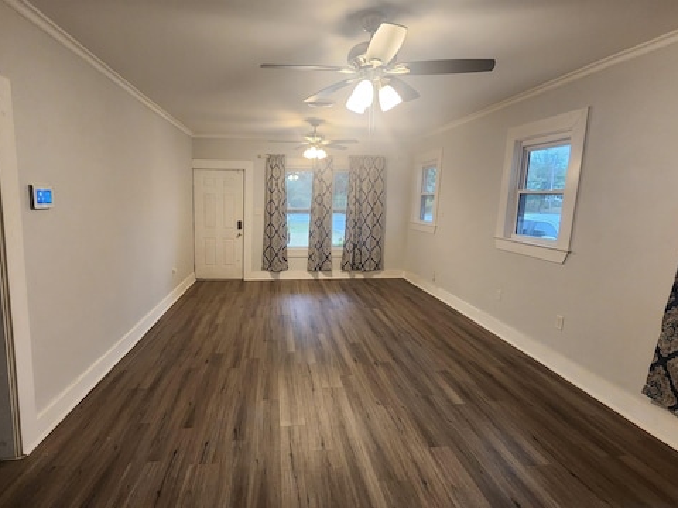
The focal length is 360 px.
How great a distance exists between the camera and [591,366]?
2.88 m

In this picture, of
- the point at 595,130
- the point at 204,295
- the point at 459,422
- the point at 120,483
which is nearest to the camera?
the point at 120,483

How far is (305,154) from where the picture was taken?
5310 millimetres

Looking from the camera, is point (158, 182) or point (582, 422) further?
point (158, 182)

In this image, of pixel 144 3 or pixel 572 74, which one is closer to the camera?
pixel 144 3

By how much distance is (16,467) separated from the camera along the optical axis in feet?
5.58

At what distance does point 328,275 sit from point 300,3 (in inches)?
190

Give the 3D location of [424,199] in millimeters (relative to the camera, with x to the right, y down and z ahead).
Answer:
(1384, -907, 6104)

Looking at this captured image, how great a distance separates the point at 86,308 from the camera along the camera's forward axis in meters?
2.42

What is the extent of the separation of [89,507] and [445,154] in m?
5.13

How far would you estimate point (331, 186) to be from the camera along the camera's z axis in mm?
6081

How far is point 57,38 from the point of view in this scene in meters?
2.02

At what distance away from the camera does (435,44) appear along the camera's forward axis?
2377mm

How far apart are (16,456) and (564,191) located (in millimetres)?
4184

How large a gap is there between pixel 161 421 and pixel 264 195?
4.27 meters

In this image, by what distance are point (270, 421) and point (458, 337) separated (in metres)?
2.31

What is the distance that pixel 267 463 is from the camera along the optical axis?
1.90 metres

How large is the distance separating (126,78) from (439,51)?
2518mm

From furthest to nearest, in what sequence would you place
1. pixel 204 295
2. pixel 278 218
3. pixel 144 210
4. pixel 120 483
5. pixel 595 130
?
pixel 278 218 → pixel 204 295 → pixel 144 210 → pixel 595 130 → pixel 120 483

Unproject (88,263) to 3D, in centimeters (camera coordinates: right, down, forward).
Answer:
(-182, 7, 243)

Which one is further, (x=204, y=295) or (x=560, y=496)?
(x=204, y=295)

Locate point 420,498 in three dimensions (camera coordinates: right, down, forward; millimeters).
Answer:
(379, 1180, 1761)

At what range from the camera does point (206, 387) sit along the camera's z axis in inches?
102
